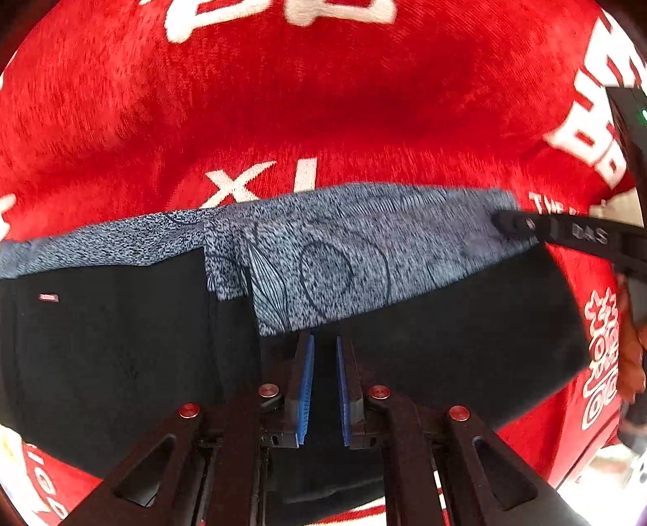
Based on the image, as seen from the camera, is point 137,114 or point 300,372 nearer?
point 300,372

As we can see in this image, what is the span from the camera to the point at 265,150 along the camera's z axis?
0.654ft

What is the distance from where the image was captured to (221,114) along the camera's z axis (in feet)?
0.51

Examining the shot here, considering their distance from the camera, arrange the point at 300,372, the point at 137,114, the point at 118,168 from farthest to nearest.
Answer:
1. the point at 118,168
2. the point at 137,114
3. the point at 300,372

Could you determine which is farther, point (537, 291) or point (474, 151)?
point (474, 151)

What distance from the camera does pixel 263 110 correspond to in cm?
16.0

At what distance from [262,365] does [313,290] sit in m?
0.04

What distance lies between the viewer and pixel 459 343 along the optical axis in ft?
0.40

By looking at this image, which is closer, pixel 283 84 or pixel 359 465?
pixel 359 465

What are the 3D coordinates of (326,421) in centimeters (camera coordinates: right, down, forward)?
(0.1, 7.3, 10.2)

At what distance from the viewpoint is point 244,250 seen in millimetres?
124

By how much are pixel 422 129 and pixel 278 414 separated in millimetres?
227

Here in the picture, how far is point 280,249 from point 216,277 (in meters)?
0.04

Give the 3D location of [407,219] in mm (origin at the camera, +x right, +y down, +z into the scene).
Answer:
(52, -27, 151)

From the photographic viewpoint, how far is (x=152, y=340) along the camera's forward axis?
0.13m

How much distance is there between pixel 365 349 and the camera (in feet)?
0.39

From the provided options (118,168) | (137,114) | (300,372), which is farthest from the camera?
(118,168)

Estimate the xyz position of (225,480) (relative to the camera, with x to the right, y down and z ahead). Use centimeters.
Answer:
(-2.2, 4.9, 3.9)

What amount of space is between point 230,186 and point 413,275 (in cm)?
15.2

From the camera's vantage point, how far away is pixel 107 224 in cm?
13.8

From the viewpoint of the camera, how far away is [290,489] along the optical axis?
8.6cm

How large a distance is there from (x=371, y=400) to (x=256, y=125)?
7.63 inches

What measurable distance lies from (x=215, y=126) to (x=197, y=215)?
0.07 meters
